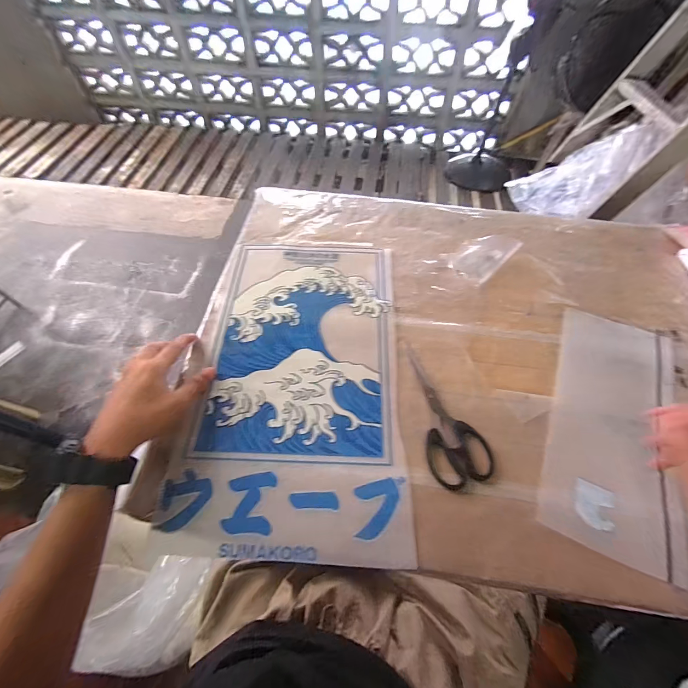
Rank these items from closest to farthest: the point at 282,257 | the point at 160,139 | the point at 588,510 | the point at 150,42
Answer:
the point at 588,510 < the point at 282,257 < the point at 150,42 < the point at 160,139

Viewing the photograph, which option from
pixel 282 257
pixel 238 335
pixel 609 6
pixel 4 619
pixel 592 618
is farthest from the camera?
pixel 609 6

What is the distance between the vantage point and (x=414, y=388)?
384mm

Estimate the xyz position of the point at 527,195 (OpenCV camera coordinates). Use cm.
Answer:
(69.9, -56.6, 118.3)

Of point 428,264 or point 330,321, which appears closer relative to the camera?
point 330,321

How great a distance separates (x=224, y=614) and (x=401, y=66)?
8.528 feet

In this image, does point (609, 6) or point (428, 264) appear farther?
point (609, 6)

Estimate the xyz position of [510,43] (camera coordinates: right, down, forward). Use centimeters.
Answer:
(84.9, -153.0, 158.3)

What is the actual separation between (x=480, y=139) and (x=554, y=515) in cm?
237.7

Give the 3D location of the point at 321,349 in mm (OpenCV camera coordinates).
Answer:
(-30, 7, 412)

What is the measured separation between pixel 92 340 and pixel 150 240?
591 millimetres

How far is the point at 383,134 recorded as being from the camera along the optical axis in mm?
2202

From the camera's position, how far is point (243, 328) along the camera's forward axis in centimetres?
42.7

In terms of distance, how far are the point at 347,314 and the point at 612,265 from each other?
0.424 metres

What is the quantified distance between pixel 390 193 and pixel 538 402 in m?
1.890

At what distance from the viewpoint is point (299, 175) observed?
2016mm

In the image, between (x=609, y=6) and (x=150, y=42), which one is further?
(x=150, y=42)

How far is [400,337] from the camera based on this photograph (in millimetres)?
419

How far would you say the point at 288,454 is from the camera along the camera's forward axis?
0.346m

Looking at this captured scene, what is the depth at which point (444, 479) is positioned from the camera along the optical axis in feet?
1.073

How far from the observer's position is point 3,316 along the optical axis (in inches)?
54.71

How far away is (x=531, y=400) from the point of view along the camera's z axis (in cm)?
37.4

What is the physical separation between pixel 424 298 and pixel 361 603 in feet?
1.570
